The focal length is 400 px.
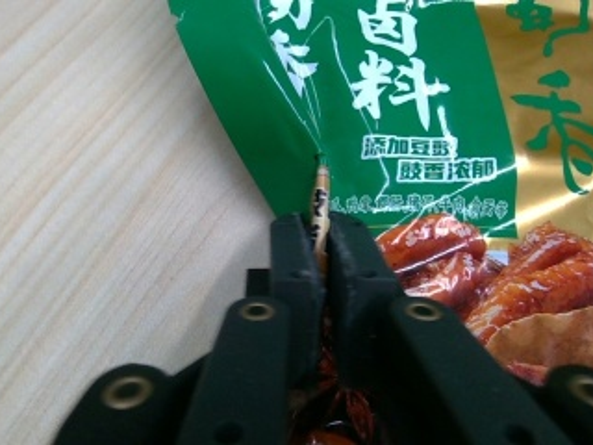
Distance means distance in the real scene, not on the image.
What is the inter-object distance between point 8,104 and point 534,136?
0.167 meters

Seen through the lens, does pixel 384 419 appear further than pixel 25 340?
No

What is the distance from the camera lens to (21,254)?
114 millimetres

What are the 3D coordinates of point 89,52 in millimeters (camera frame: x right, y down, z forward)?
(-73, -60, 139)

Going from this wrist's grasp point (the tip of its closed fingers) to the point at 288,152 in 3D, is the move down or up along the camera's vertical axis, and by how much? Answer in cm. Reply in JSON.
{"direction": "up", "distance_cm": 2.5}

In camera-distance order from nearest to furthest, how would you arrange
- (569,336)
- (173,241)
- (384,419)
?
(384,419), (569,336), (173,241)

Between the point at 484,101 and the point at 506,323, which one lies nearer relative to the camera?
the point at 506,323

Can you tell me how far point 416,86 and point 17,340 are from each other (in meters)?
0.133

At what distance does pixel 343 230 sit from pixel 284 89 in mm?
39

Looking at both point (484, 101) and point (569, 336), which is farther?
point (484, 101)

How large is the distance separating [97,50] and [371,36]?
3.73 inches

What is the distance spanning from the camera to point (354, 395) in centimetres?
8.4

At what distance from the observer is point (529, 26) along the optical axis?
133 mm

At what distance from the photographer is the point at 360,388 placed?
0.259ft

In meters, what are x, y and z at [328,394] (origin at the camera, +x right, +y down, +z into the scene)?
(0.007, 0.036, 0.085)

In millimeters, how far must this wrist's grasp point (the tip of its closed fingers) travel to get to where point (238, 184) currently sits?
31

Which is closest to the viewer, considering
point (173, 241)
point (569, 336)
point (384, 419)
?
point (384, 419)

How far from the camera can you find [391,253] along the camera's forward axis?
9.3cm

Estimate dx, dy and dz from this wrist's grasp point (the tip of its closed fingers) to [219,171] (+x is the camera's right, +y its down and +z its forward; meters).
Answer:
(-0.029, -0.023, 0.010)

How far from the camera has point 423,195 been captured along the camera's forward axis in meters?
0.102

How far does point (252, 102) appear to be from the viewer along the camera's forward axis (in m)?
0.100

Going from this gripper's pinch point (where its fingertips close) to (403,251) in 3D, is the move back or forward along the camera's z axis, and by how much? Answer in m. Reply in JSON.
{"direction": "back", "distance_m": 0.021}

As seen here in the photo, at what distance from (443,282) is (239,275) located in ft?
0.175

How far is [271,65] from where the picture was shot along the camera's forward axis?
0.100 meters

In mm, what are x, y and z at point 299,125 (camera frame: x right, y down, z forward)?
(1, -24, 99)

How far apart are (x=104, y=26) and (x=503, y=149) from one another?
0.458 ft

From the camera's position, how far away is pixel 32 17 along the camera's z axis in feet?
0.472
